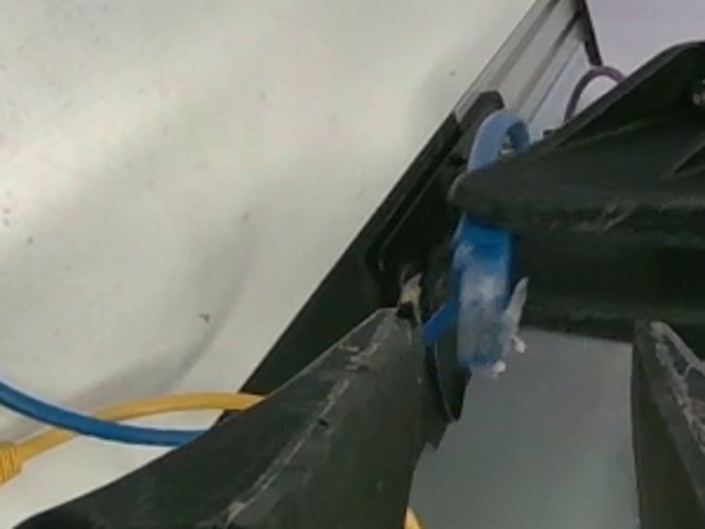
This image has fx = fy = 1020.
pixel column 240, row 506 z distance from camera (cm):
8.2
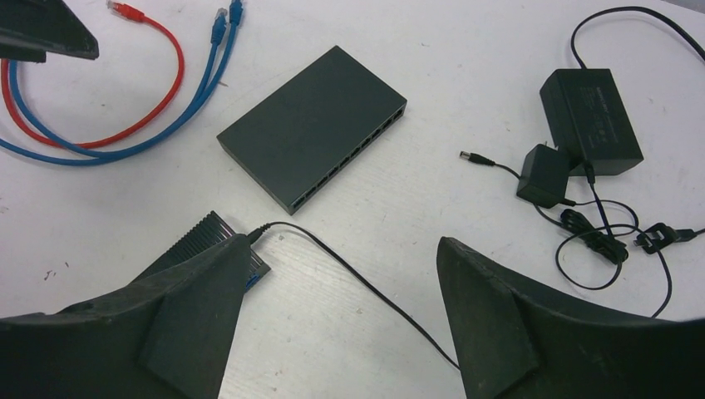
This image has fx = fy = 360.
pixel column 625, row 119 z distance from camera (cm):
34.2
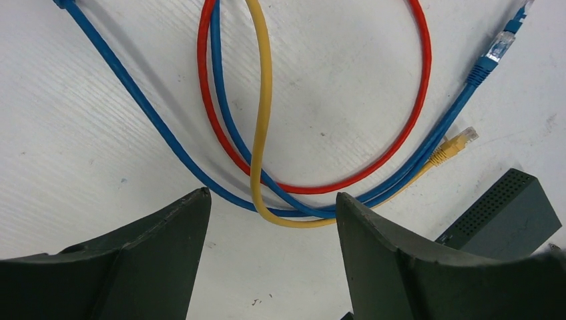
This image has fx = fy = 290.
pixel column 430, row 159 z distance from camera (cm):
26.3
